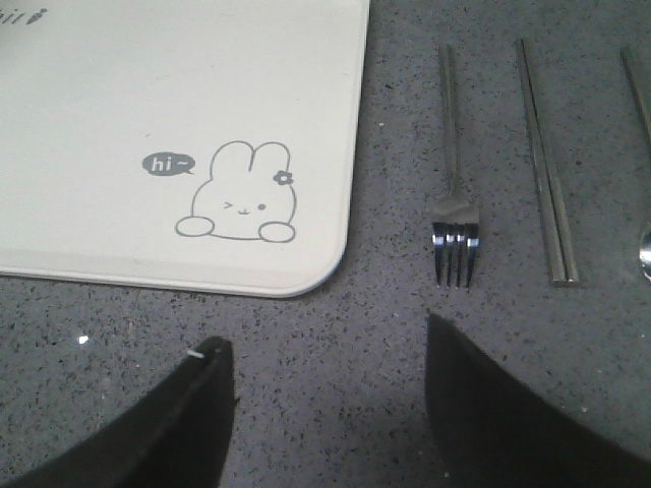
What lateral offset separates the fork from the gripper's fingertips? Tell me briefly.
That's 0.067 meters right.
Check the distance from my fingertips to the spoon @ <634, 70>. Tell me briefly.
The spoon @ <634, 70> is 0.326 meters away.
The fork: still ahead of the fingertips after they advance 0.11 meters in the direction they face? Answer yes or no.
yes
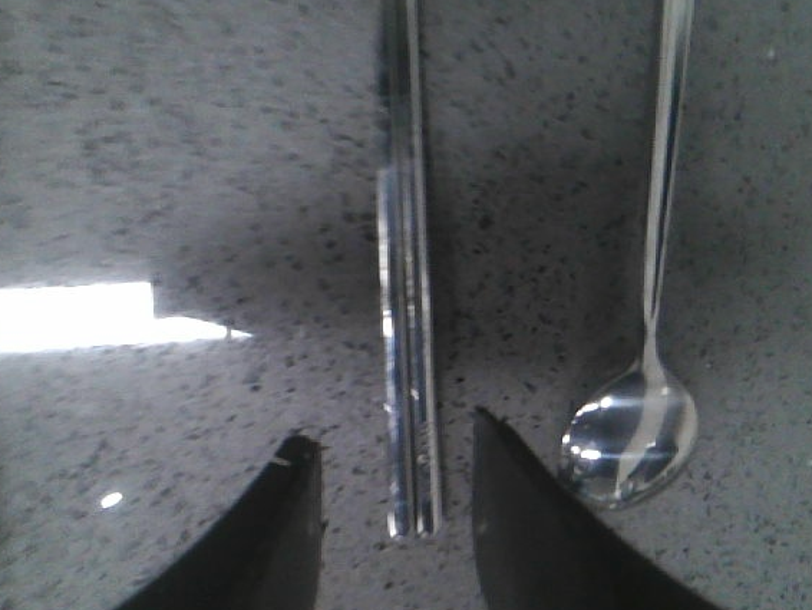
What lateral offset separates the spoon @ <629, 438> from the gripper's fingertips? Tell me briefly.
That's 0.063 meters right.
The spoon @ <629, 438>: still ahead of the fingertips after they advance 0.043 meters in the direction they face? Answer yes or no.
yes
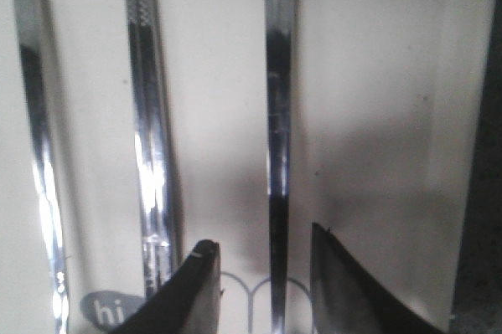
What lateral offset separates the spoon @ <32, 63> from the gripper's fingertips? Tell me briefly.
That's 0.081 meters left.
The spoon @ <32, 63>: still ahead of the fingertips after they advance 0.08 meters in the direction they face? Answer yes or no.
no
